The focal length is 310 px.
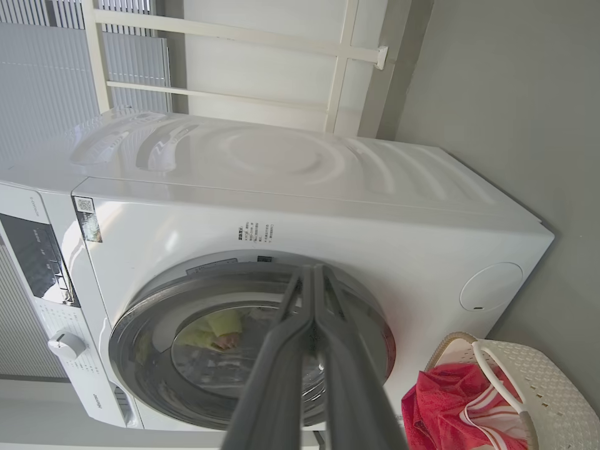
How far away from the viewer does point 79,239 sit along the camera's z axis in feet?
1.311

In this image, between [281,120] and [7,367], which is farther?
[7,367]

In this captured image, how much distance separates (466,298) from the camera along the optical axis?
0.479 meters

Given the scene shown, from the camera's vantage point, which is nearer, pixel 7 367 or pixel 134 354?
pixel 134 354

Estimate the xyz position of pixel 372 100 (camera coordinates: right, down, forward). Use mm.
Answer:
(248, -422, 1028)

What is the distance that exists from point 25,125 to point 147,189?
105.8 centimetres

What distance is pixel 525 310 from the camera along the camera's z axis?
486 millimetres

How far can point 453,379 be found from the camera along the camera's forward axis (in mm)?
485

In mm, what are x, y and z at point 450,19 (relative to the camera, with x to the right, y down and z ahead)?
(378, -515, 745)

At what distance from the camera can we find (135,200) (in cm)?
37.3

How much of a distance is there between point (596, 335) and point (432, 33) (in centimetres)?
79.9

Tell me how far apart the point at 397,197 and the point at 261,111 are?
750mm

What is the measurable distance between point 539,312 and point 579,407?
0.446ft

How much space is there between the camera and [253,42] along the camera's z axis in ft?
3.071

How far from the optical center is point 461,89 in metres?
0.688

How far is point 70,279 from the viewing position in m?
0.436

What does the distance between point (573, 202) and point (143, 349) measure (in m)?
0.659

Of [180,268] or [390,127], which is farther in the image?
[390,127]

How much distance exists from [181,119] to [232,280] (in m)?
0.436

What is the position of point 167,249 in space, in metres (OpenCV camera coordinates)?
(-0.174, 0.032, 0.408)

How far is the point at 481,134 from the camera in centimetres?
61.7

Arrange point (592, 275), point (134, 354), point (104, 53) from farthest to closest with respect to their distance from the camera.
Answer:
point (104, 53)
point (134, 354)
point (592, 275)

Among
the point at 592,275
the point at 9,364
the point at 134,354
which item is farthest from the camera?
the point at 9,364
